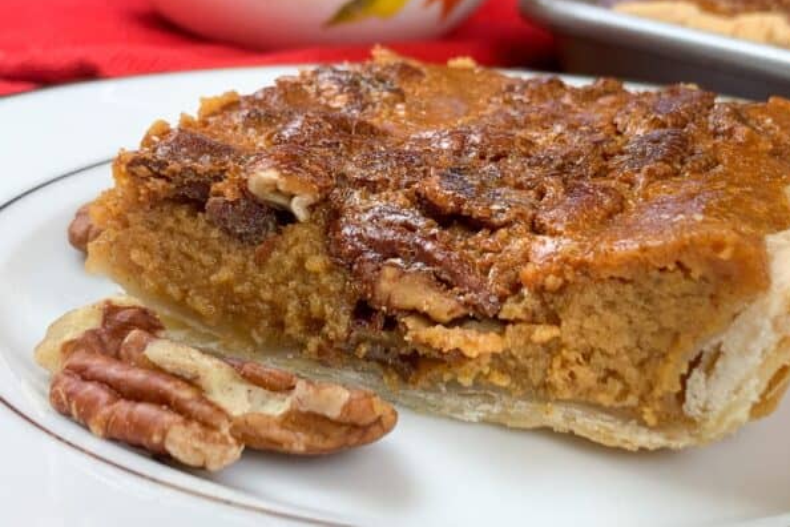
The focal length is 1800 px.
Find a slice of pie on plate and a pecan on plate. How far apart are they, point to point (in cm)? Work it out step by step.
Slice of pie on plate: at (498, 240), depth ≈ 18.5 cm
Pecan on plate: at (194, 394), depth ≈ 17.3 cm
Gap across the image ≈ 3.3 cm
Depth gap = 18.5 - 17.3 = 1.2 cm
Total distance = √(gap across the image² + depth gap²) = √(3.3² + 1.2²) = 3.5 cm
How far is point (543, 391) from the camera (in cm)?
18.6
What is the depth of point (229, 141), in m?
0.200
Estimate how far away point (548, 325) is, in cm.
18.3
